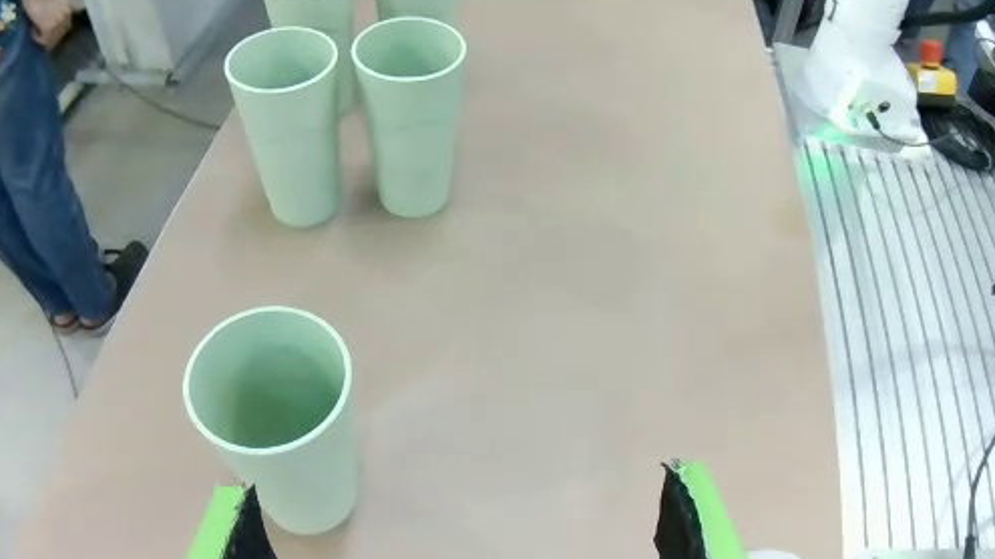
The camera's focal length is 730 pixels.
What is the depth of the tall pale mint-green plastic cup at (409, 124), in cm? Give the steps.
Physical size ≈ 17.4 cm
Edges: (409, 19), (409, 216)
Size in the image = 216 - 19 = 197 px
Depth = focal length × physical size / size in the image = 730 × 17.4 / 197 = 64.5 cm
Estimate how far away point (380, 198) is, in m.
0.667
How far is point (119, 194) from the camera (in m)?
1.984
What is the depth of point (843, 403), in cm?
68.0
